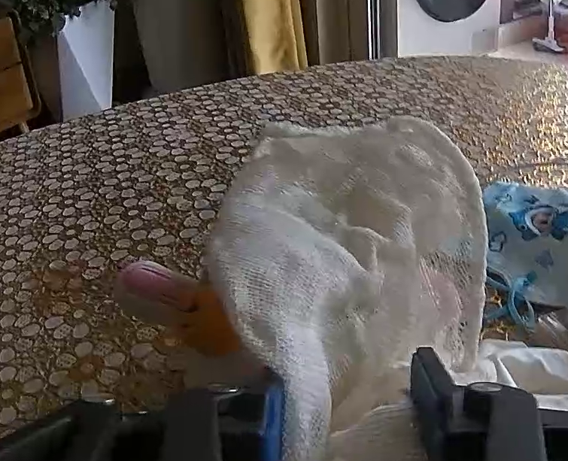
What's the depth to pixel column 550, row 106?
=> 48.9 cm from the camera.
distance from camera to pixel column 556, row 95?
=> Looks like 50.8 cm.
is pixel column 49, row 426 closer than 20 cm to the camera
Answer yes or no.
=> Yes.
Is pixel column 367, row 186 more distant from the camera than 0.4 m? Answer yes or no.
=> No.
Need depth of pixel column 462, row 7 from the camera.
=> 189.2 cm or so.
